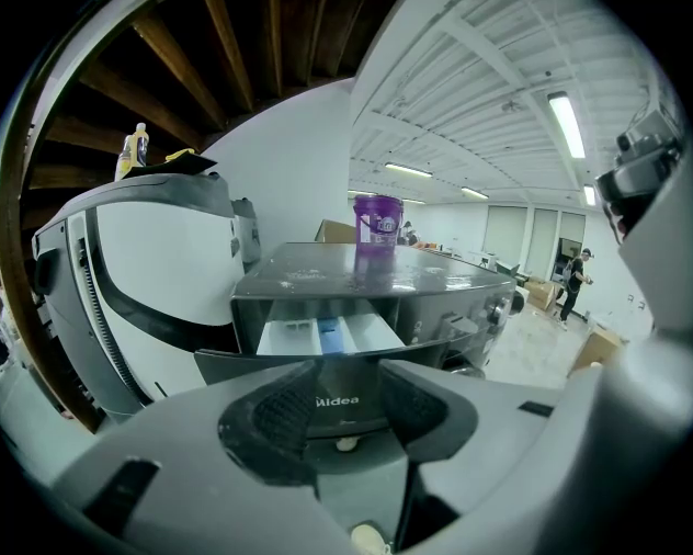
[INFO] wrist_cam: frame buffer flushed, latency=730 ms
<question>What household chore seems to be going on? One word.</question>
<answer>Laundry</answer>
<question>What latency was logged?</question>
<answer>The logged latency was 730 ms.</answer>
<question>Straight-line distance, the drawer @ <327, 333> to pixel <277, 362>?</question>
<answer>The real-world distance between the drawer @ <327, 333> and pixel <277, 362> is approximately 11.0 cm.</answer>
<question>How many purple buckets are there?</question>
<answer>There is one purple bucket.</answer>
<question>For pixel <394, 187> and pixel <282, 350>, which is farther from the camera?</question>
<answer>Between pixel <394, 187> and pixel <282, 350>, the object deeper in the scene is pixel <394, 187>.</answer>
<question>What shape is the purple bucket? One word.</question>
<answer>Cylindrical</answer>
